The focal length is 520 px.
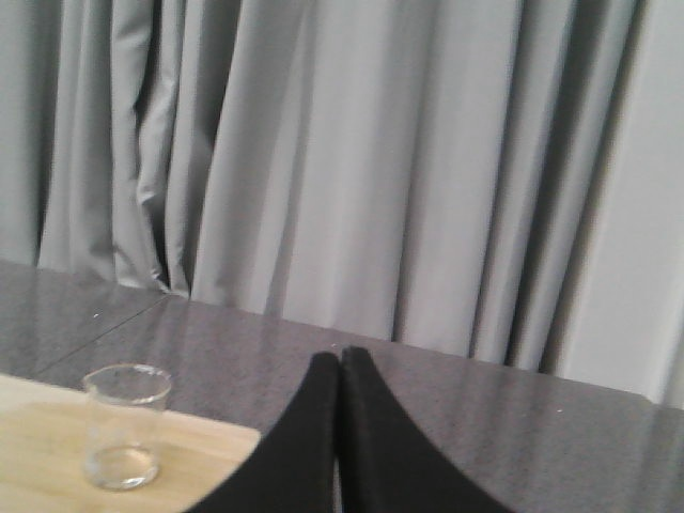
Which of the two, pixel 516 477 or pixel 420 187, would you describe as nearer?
pixel 516 477

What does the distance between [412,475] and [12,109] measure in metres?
0.840

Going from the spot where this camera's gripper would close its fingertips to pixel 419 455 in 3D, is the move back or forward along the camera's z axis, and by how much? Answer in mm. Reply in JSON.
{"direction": "back", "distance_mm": 43}

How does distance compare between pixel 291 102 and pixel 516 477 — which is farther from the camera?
pixel 291 102

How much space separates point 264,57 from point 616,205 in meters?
0.509

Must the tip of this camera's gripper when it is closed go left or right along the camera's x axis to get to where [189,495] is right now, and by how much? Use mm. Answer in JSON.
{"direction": "left", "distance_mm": 96}

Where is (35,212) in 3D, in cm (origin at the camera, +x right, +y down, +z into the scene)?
(-44.9, -4.8, 76.5)

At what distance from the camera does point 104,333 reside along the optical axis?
585 millimetres

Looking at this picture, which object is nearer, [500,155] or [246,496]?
[246,496]

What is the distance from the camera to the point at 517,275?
0.729 m

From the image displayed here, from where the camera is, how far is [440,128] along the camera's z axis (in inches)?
28.27

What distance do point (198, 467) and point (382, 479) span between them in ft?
1.071

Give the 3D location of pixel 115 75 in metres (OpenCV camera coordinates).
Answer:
(-0.303, -0.224, 0.696)

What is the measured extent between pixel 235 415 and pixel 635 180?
58.0cm

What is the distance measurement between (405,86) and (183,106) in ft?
0.972

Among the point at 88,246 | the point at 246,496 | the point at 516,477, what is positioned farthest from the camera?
the point at 88,246

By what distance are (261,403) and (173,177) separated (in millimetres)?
362

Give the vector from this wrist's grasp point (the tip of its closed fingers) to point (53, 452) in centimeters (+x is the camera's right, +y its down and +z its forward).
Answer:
(-18.8, 10.1, 22.2)

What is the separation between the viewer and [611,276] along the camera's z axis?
0.715 metres

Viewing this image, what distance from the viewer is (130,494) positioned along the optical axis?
31.5 cm

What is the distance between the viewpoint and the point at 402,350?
2.363ft

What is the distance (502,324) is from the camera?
2.417 ft

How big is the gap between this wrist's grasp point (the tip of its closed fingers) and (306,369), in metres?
0.489

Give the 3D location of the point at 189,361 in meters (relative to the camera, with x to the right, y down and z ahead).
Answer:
(-0.166, 0.123, 0.557)

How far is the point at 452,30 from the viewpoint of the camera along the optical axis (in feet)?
2.282

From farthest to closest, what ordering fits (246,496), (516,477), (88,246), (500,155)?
1. (88,246)
2. (500,155)
3. (516,477)
4. (246,496)

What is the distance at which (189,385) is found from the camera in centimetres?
50.6
